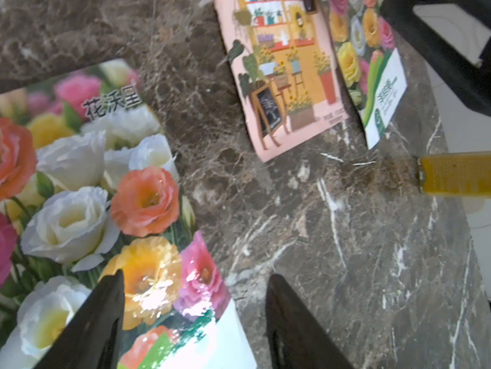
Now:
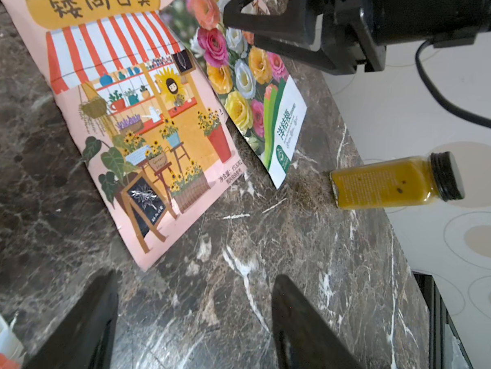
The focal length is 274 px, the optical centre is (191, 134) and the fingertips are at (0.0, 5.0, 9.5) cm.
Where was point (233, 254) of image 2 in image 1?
[325, 187]
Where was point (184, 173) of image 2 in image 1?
[299, 98]
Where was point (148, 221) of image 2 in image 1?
[268, 126]
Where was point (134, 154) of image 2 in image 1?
[266, 66]
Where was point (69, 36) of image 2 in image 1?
out of view
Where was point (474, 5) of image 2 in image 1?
out of view
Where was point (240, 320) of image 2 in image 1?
[324, 245]
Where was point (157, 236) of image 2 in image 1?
[272, 141]
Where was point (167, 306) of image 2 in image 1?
[271, 203]
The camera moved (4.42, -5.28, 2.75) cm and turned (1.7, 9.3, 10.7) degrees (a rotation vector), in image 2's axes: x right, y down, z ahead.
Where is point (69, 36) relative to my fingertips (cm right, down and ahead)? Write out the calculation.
In image 1: out of view, so can't triangulate
Estimated depth ≈ 15.5 cm
Right of the camera ≈ -6.9 cm
Down from the camera ≈ -5.2 cm
From the fingertips = (right, down, depth) − fingertips = (-6.9, -5.2, 15.5) − (0.0, 5.0, 9.5) = (-6.9, -10.2, 6.0) cm
Would the fingertips close on that exact spot? no
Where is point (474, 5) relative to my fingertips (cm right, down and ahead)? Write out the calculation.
In image 1: out of view, so can't triangulate
Estimated depth ≈ 13.4 cm
Right of the camera ≈ 13.9 cm
Down from the camera ≈ -5.9 cm
From the fingertips = (right, down, depth) − fingertips = (13.9, -5.9, 13.4) − (0.0, 5.0, 9.5) = (13.9, -10.9, 3.9) cm
Would the fingertips close on that exact spot? no
